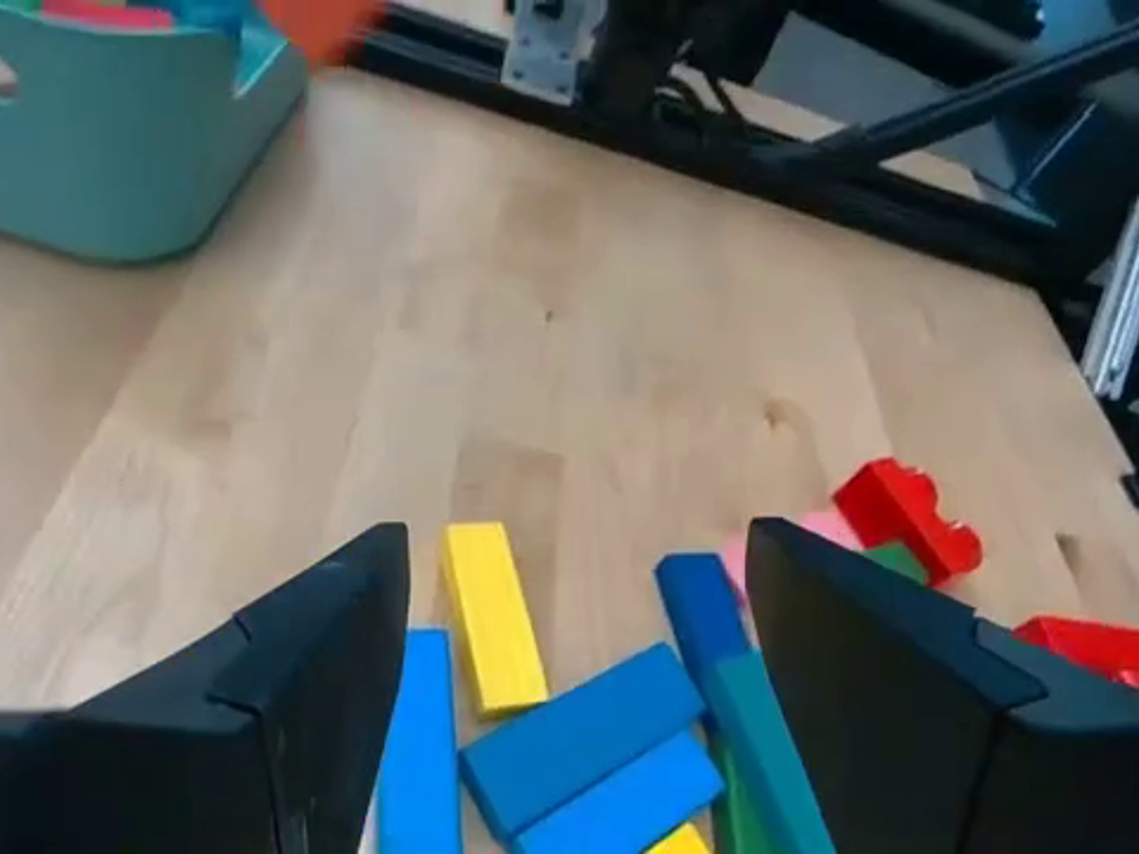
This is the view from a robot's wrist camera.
If the camera were centred on the yellow bar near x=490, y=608 and should pan to centre the red block near x=886, y=499, which pan direction would be an error, left or right? Answer in JSON.
Answer:
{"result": "left"}
If someone meant to list the red block near x=886, y=499 and the yellow bar from right to left but mistakenly went left to right, which would they name first, the red block near x=886, y=499 or the yellow bar? Answer in JSON.
Answer:
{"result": "the yellow bar"}
